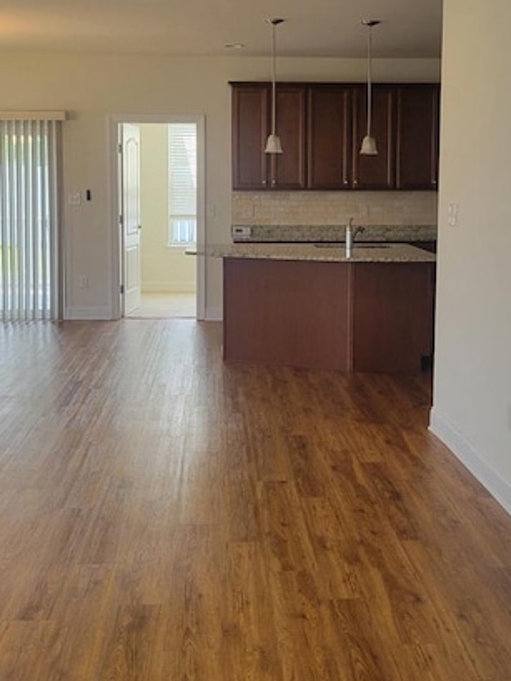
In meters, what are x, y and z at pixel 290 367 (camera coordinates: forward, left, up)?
(7.38, -0.28, -0.20)

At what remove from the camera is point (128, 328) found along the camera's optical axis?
29.9 ft

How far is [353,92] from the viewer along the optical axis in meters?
8.85

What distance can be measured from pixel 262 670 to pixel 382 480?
1891 millimetres

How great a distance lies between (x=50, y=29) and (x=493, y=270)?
4.98 metres

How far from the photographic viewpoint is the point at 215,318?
9.65 m

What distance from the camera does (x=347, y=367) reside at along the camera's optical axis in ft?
23.6

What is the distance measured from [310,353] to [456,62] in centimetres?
297

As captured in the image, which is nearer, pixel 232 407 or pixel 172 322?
pixel 232 407

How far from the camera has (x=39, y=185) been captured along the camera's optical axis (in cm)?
933

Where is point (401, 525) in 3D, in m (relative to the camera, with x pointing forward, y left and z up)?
(4.01, -0.62, -0.77)

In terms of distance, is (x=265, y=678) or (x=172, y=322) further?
(x=172, y=322)

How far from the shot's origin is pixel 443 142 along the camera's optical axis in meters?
5.31

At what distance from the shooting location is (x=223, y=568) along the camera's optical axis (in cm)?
355

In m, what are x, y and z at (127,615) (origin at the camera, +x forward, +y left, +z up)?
(3.18, 0.42, -0.90)

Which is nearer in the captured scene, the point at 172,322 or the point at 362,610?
the point at 362,610

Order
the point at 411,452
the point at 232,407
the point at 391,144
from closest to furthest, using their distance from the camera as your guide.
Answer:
the point at 411,452, the point at 232,407, the point at 391,144

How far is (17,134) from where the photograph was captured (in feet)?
30.4

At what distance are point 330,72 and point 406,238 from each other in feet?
6.07

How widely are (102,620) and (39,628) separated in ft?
0.66

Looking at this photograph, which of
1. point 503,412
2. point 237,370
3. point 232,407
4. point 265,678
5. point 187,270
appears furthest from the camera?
point 187,270

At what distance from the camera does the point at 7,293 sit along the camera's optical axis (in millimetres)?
9550

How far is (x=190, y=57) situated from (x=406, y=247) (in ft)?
10.1
